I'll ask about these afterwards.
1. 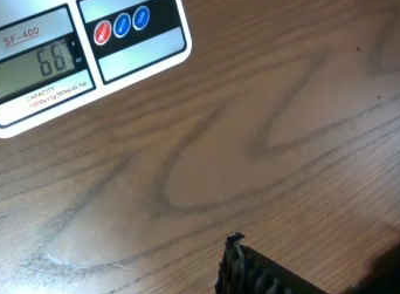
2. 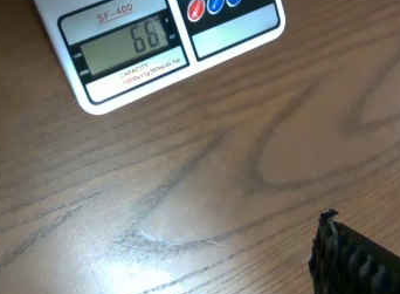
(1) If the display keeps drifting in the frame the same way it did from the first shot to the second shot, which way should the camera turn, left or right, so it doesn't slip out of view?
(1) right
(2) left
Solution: 1
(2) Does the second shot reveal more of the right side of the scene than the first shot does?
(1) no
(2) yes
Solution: 1
